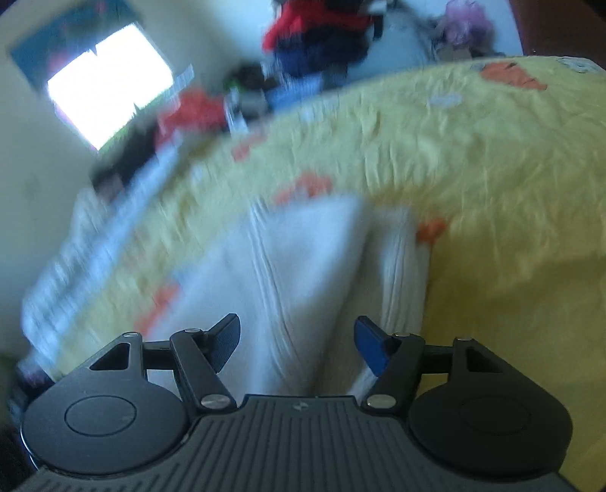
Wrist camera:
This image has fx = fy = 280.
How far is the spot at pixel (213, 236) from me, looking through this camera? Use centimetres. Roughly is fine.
43 cm
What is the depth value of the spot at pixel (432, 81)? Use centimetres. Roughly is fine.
40 cm
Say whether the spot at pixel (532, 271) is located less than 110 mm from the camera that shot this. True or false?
False
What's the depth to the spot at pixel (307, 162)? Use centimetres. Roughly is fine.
42 cm
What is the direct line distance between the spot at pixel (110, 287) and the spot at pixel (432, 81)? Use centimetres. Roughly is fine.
82 cm
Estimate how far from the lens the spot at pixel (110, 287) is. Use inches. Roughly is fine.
22 in
